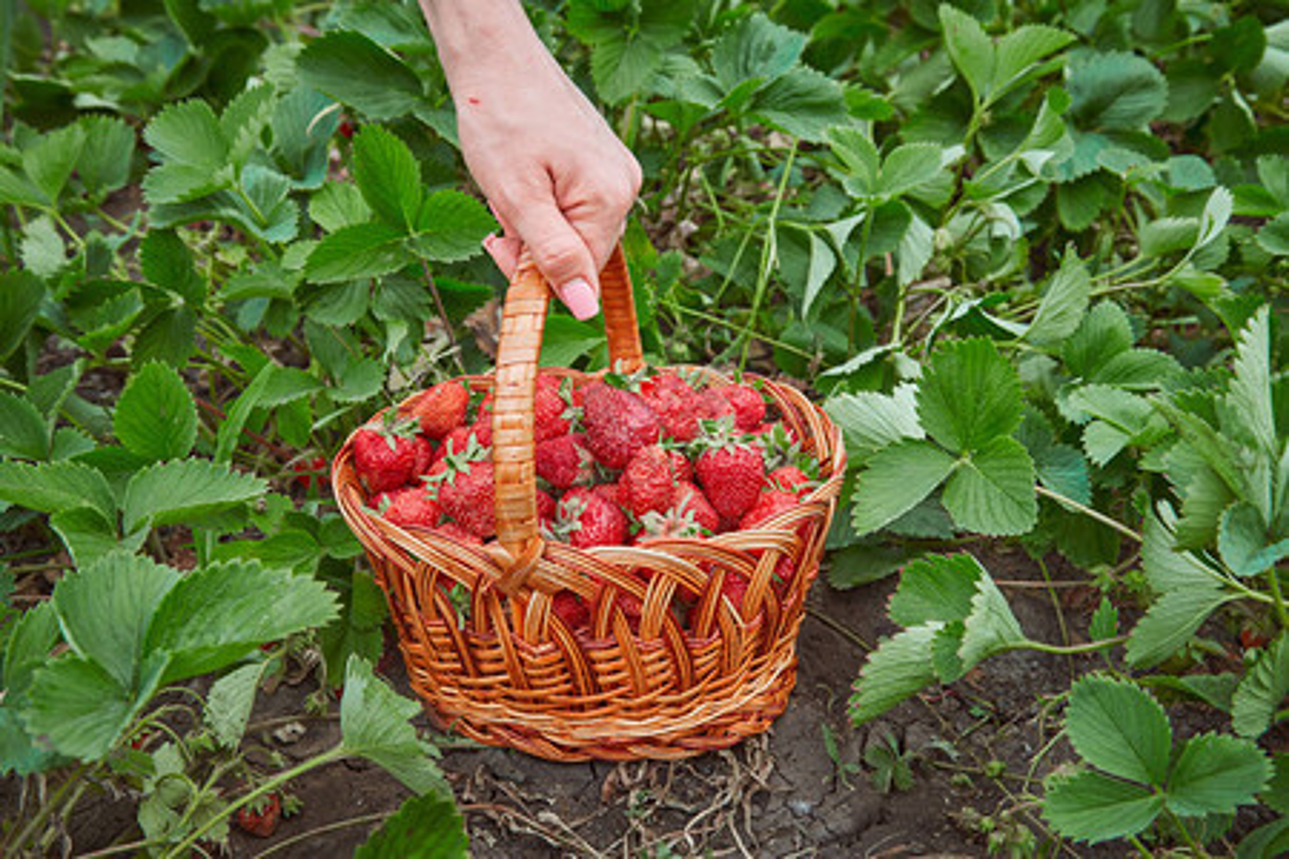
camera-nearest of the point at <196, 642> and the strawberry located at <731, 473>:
the point at <196, 642>
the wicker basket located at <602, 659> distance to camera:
79.7cm
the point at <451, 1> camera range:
77.5cm
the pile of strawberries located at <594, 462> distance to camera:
85.8cm
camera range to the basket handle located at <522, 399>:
75.2cm
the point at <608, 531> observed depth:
80.8cm
